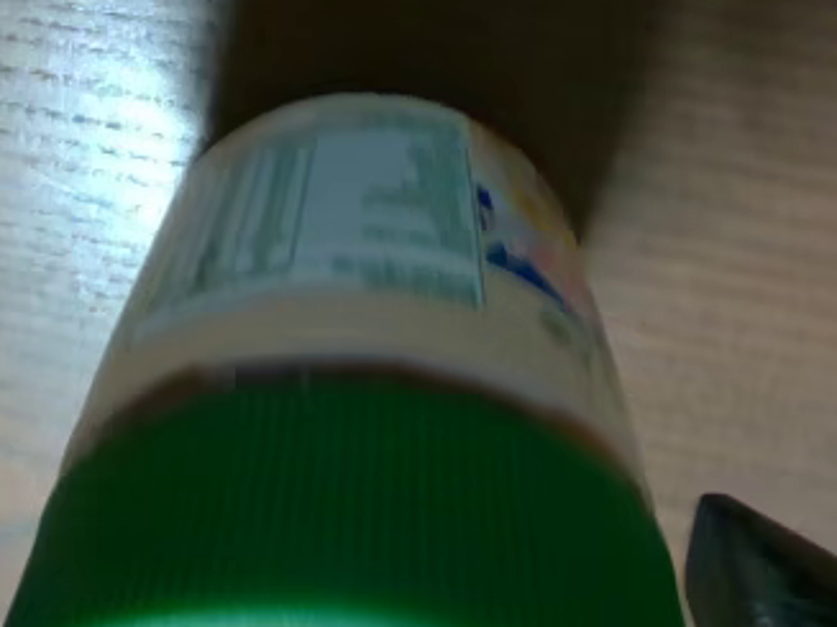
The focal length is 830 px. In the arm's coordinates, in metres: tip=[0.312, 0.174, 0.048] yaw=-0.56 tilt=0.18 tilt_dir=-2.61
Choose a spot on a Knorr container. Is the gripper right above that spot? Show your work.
Knorr container: at (349, 561)
Where the gripper would land: (340, 289)
Offset right in the image ≈ 0.004 m
Offset up in the image ≈ 0.029 m, ignoring height (the point only appears below the landing spot because of the viewpoint)
Image right, in the arm's axes = (cos(yaw), sin(yaw)) = (cos(-0.56), sin(-0.56)) = (0.847, -0.531)
Image up, in the arm's axes = (-sin(yaw), cos(yaw)) = (0.531, 0.847)
Move = offset right × image right + offset up × image up = 0.004 × (0.847, -0.531) + 0.029 × (0.531, 0.847) = (0.019, 0.022) m
Goal = tip + move = (0.312, 0.174) + (0.019, 0.022) = (0.331, 0.196) m
Distance to move = √(0.019² + 0.022²) = 0.029 m
Lined up (within 0.02 m)? 0.029 ≥ 0.02, so no
